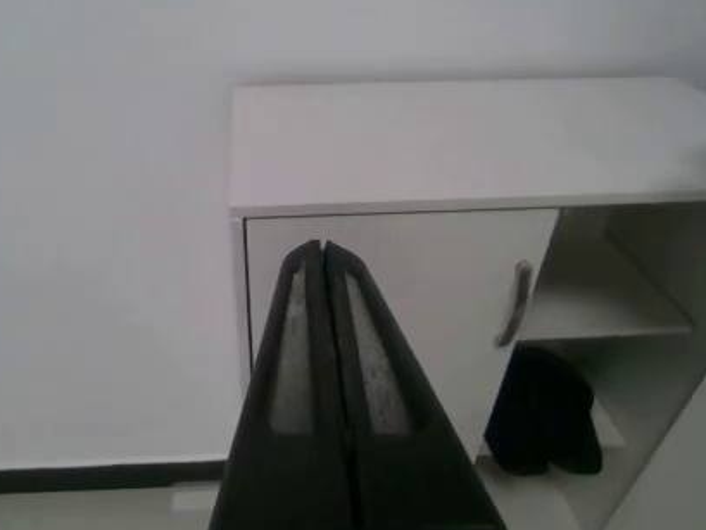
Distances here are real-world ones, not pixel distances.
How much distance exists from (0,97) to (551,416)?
2.414ft

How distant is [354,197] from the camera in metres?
0.392

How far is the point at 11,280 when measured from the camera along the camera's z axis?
0.672 m

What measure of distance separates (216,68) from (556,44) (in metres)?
0.360

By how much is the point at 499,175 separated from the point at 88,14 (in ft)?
1.369

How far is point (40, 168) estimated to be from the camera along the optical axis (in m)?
0.602

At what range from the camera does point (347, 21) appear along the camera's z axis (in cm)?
58.5

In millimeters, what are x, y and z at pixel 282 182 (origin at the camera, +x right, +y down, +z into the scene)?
(-51, -58, 397)

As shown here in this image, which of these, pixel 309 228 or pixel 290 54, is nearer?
pixel 309 228

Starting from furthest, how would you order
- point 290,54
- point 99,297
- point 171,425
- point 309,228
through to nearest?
point 171,425 → point 99,297 → point 290,54 → point 309,228

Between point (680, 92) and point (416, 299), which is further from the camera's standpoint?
point (680, 92)

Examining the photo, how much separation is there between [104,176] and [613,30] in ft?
1.882

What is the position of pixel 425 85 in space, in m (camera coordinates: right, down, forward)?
(0.070, -0.181, 0.596)

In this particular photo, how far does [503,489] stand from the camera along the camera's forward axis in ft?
2.891

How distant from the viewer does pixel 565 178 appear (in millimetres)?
432

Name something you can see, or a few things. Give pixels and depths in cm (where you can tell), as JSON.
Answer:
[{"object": "shut door", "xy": [397, 313]}, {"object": "cabinet", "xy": [504, 140], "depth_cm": 47.8}]

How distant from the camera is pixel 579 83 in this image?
2.082 ft

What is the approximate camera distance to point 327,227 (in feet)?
1.320
